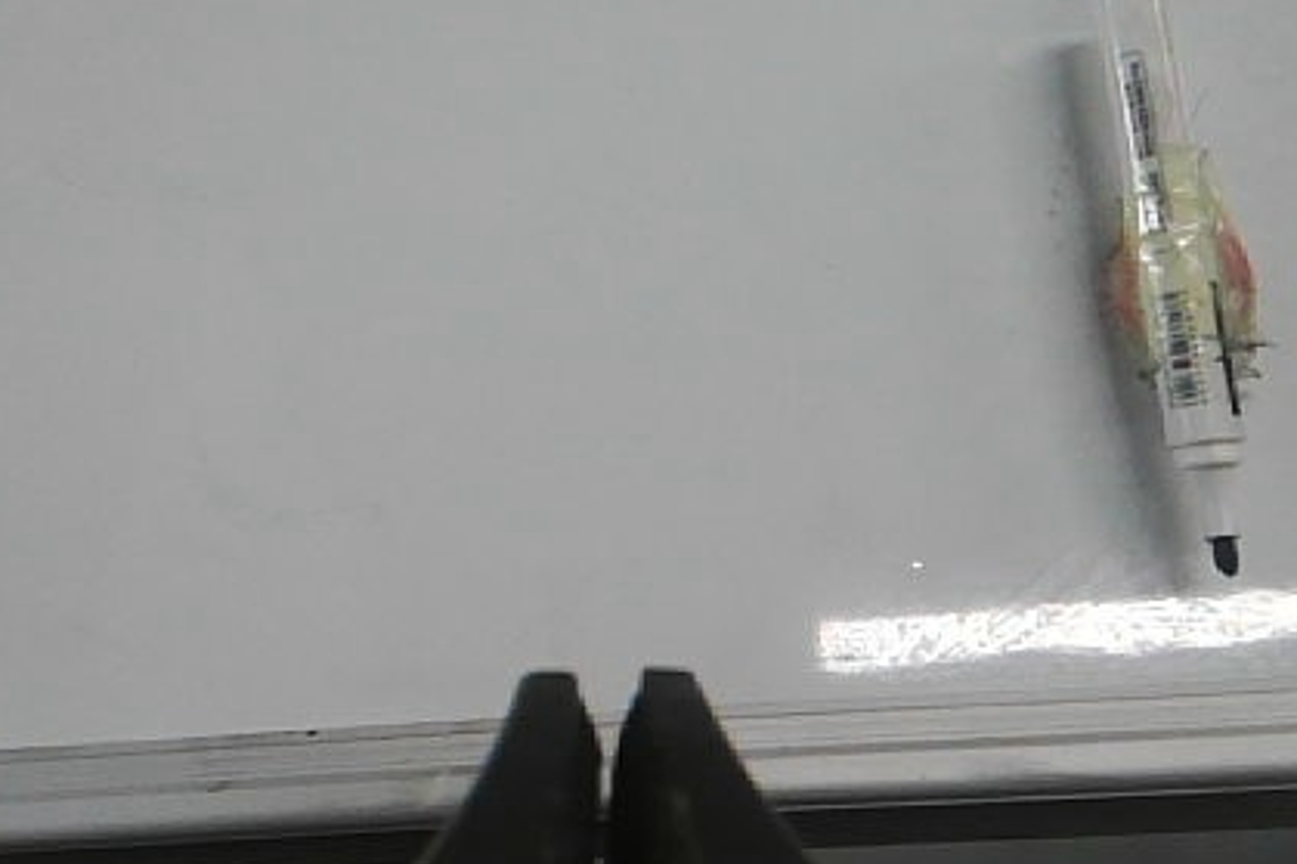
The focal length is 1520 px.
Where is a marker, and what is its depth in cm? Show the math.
Position in the image: (1184, 286)
Endpoints: (1119, 268), (1235, 235)
Apparent size = √((1235 − 1119)² + (268 − 235)²) = 121 px
True size ≈ 2.5 cm
Distance = focal length × true size ÷ apparent size = 1520 × 2.5 ÷ 121 = 31.4 cm
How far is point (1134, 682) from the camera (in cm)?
31.4
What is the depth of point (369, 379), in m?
0.345
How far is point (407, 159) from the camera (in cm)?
36.1
